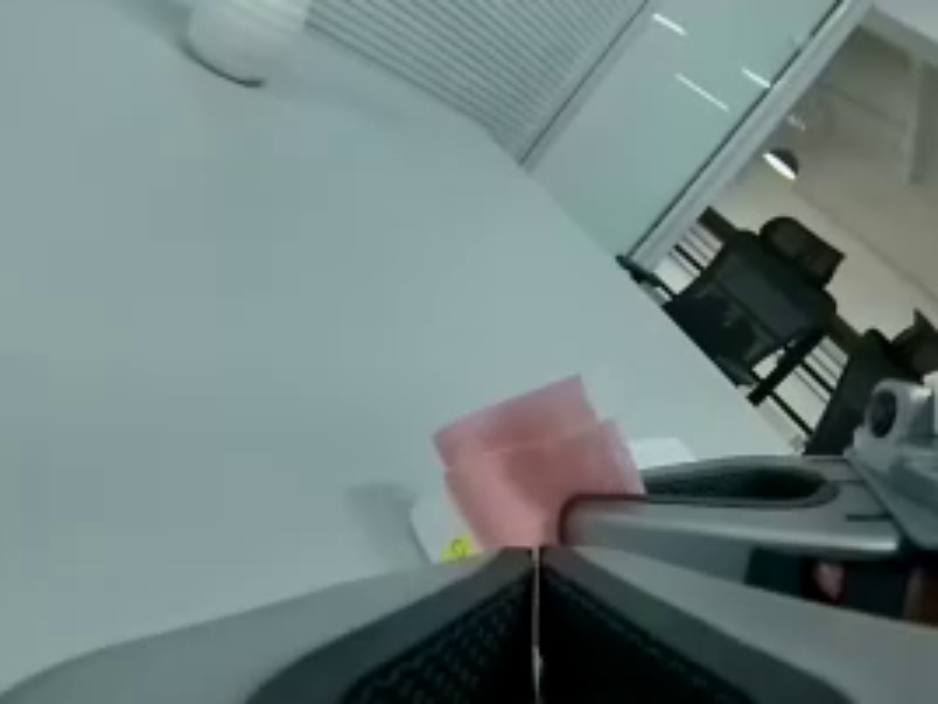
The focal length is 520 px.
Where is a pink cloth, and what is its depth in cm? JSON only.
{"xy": [533, 450], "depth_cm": 17.5}
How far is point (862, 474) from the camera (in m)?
0.162
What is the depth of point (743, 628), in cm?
6.9
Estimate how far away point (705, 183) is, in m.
2.086
